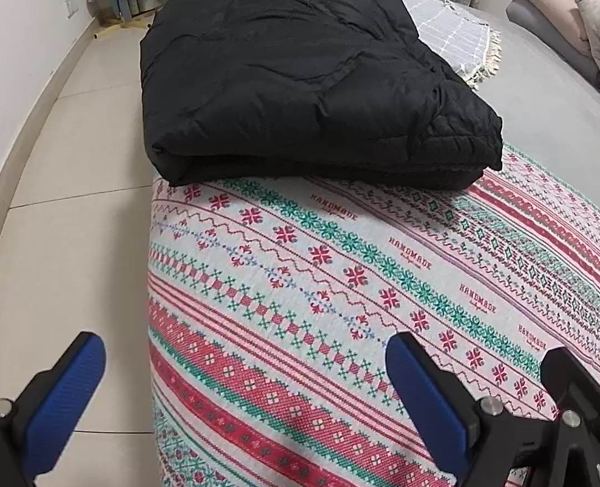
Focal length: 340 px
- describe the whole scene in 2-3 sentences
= A dark, puffy folded item rests on a patterned cloth with red and green decorative bands. Blue-padded gripper fingers show at the bottom, with pale floor tiles on the left. A light checked cloth with a fringe and some cushions are at the upper right.
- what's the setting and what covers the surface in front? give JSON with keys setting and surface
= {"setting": "indoor room with a tiled floor", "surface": "patterned fabric cover with red, green and blue bands on white"}
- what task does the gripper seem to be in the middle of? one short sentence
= It looks like a task of folding or handling a piece of soft fabric.
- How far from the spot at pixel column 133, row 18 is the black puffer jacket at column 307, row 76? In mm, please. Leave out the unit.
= 1926
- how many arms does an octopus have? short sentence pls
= An octopus has eight arms.
